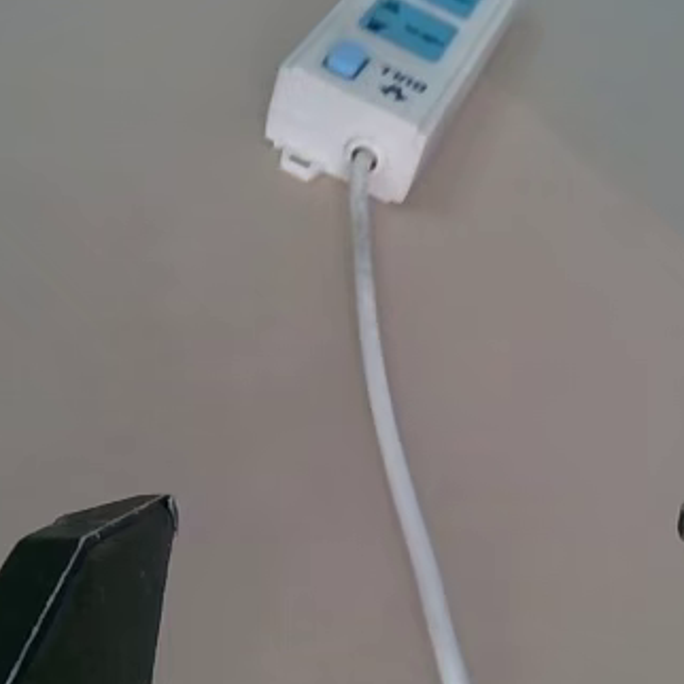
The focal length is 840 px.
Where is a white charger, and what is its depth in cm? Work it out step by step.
Pixel: (379, 79)
Endpoints: (329, 14), (464, 95)
Apparent size = sqrt((464 - 329)^2 + (95 - 14)^2) = 157 px
Actual size ≈ 6.0 cm
Depth = focal length * actual size / apparent size = 840 * 6.0 / 157 = 32.1 cm
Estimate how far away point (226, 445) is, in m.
0.248
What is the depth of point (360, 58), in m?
0.303
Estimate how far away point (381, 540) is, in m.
0.247
